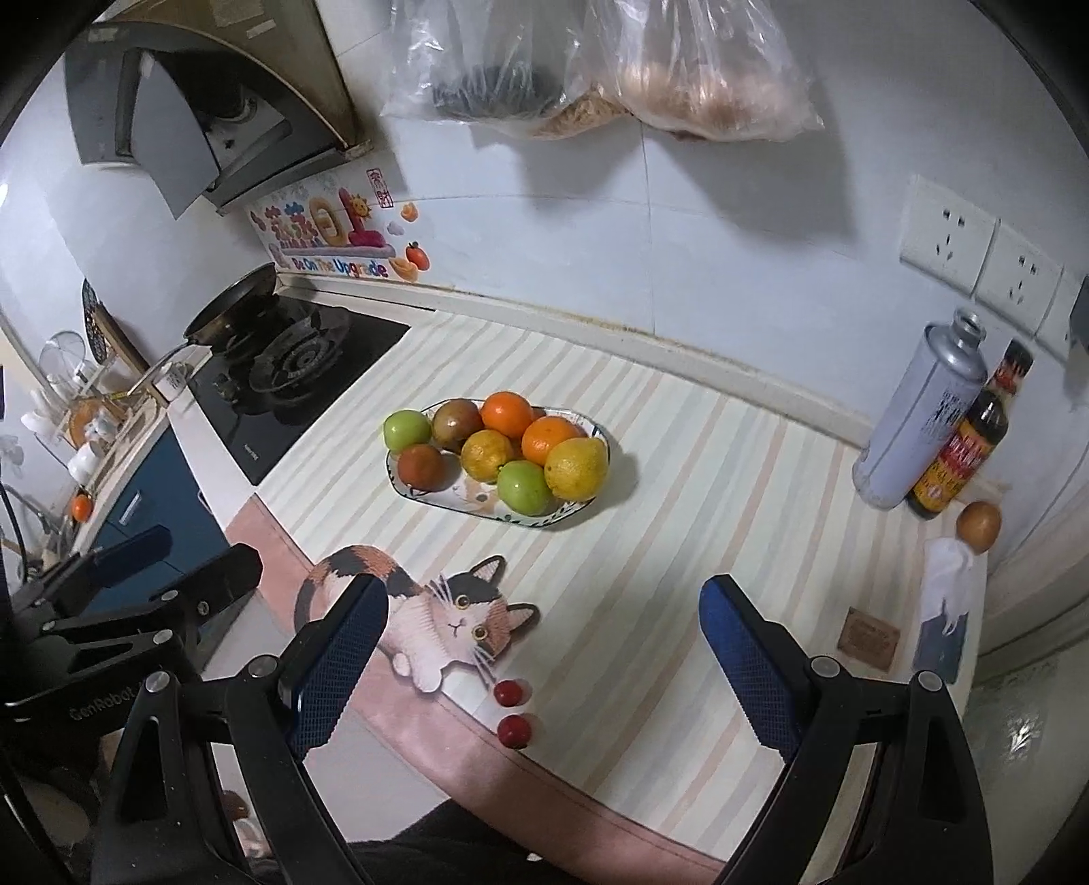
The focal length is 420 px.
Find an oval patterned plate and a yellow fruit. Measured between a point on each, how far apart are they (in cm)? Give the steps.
Oval patterned plate: at (443, 500), depth ≈ 47.5 cm
Yellow fruit: at (576, 469), depth ≈ 39.6 cm
Difference in the image plane ≈ 15.0 cm
Depth difference = 47.5 - 39.6 = 7.9 cm
Distance = sqrt(difference in the image plane^2 + depth difference^2) = sqrt(15.0^2 + 7.9^2) = 17.0 cm
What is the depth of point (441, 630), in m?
0.402
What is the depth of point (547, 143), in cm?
37.6
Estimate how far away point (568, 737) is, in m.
0.319
